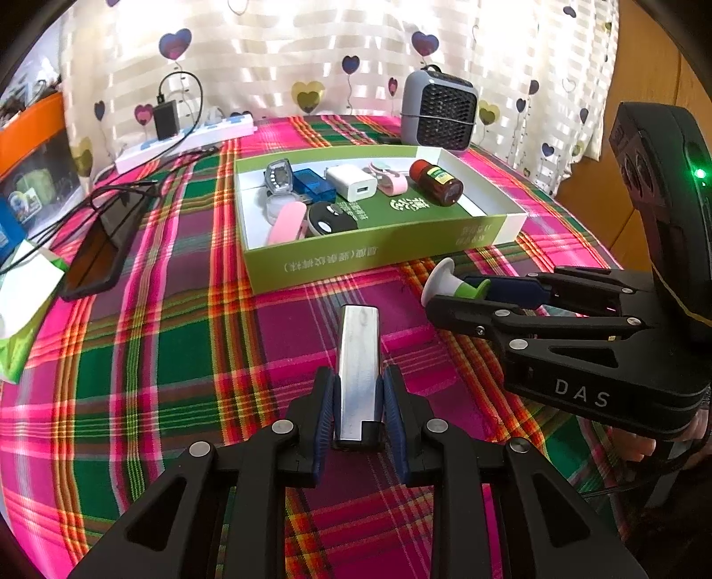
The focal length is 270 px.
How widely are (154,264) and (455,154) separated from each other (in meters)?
0.409

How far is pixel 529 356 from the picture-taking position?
0.074 meters

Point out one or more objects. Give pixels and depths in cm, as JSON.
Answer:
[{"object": "flat silver metal bar", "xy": [358, 356], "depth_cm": 12.6}, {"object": "plaid tablecloth", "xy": [178, 356], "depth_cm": 13.0}, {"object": "green box", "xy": [378, 256], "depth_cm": 17.7}]

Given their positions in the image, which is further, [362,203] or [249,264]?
[362,203]

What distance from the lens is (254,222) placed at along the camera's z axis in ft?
0.677

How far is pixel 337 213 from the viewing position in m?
0.179

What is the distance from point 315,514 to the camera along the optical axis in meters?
0.092

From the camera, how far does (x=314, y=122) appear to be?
43.4 cm

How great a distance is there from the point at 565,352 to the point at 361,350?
0.291 feet

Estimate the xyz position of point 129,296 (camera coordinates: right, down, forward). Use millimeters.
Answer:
(-165, -5, 150)

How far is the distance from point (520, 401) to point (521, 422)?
1.3cm

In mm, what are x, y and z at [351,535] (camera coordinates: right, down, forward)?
(-2, 100, 86)

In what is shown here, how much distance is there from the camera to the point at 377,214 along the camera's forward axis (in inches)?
8.98

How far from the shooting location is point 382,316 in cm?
16.2

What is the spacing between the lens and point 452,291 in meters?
0.149

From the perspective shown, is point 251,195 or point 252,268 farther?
point 251,195

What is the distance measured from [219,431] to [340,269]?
11.7 centimetres

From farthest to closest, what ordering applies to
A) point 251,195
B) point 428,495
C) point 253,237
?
point 251,195
point 253,237
point 428,495
